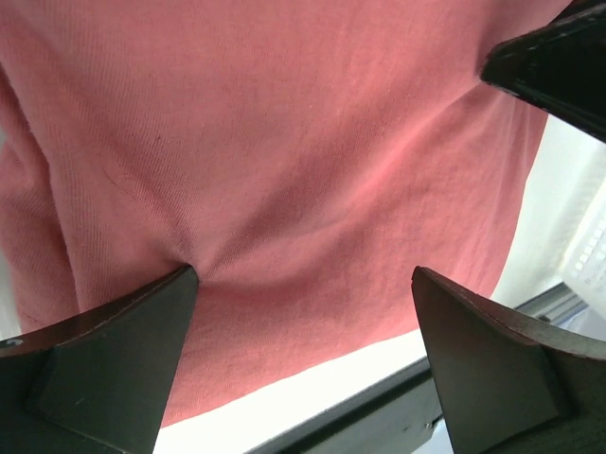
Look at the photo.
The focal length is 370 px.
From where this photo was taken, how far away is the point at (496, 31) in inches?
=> About 6.3 inches
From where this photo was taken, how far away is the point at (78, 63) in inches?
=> About 3.6 inches
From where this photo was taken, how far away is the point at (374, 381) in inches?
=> About 11.0 inches
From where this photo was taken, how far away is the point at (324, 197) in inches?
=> About 6.1 inches
